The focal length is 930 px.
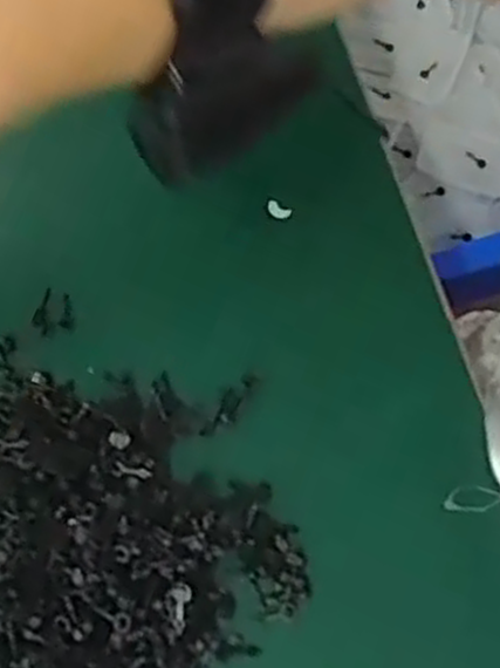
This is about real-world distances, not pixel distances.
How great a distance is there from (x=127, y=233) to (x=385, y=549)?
0.193m

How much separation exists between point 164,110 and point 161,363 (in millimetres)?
190

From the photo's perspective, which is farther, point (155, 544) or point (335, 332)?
point (335, 332)

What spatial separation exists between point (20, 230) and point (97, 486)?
0.153m

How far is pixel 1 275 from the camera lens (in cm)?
46.1

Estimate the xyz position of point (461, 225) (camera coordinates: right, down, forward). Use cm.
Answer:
(15.6, -8.2, 70.3)

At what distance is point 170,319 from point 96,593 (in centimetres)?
15.7

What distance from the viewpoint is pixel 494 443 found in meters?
0.394

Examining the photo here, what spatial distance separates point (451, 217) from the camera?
0.701 metres

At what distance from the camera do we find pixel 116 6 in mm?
272

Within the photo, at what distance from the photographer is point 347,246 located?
1.525 ft

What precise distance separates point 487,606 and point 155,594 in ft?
0.531

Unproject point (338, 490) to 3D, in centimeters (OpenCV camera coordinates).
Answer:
(4.1, 7.2, 46.2)

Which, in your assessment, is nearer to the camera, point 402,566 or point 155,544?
point 155,544

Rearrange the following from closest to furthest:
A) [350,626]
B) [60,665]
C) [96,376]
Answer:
[60,665], [96,376], [350,626]

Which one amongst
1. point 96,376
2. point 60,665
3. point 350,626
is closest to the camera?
point 60,665

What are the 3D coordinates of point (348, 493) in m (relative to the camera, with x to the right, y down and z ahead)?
(0.045, 0.073, 0.462)

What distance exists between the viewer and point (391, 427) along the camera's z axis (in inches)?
18.43

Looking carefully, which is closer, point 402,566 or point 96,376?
point 96,376

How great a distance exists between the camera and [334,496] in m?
0.462

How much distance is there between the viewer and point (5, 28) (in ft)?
0.861

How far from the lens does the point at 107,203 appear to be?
0.463 m

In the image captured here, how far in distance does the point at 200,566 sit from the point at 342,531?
103 millimetres
